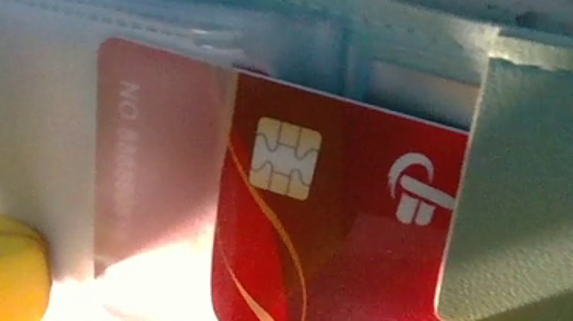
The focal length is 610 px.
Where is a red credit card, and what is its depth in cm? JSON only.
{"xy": [337, 187], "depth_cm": 8.0}
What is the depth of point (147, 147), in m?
0.087
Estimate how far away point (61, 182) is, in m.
0.099
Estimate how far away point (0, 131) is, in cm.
10.0
